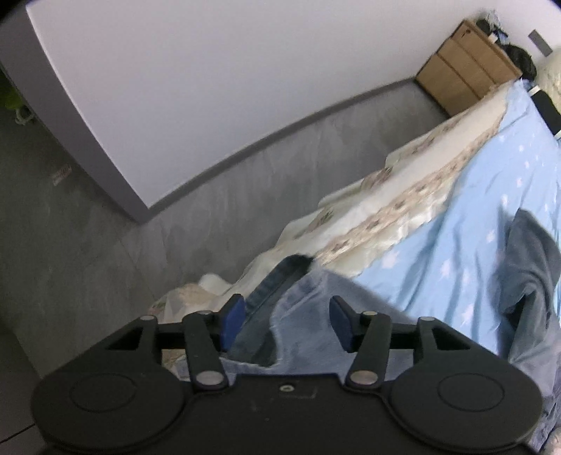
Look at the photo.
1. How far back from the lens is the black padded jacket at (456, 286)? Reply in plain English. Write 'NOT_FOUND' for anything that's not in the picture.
NOT_FOUND
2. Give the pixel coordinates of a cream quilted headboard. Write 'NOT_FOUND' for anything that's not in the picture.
NOT_FOUND
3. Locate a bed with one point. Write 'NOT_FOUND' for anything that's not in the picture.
(473, 224)
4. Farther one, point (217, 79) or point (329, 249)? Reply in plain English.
The farther one is point (217, 79).
